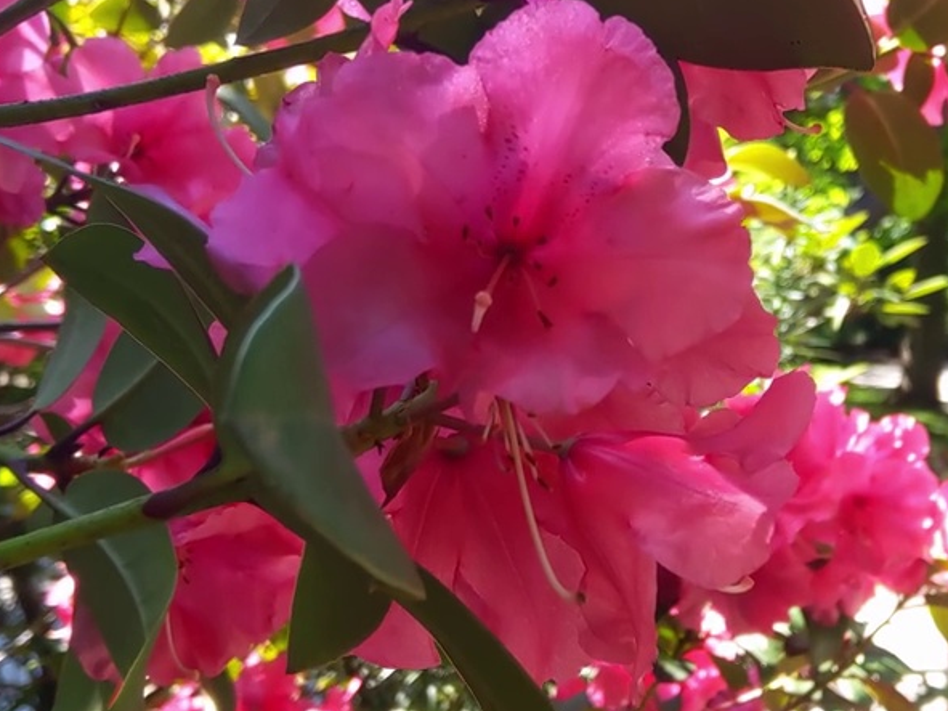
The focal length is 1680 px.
What's the range from the camera to the green leaf at [302, 438]? Answer in centimetres.
24.7
Report the depth value at the pink flower at [504, 222]. Answer in centimetres.
28.2
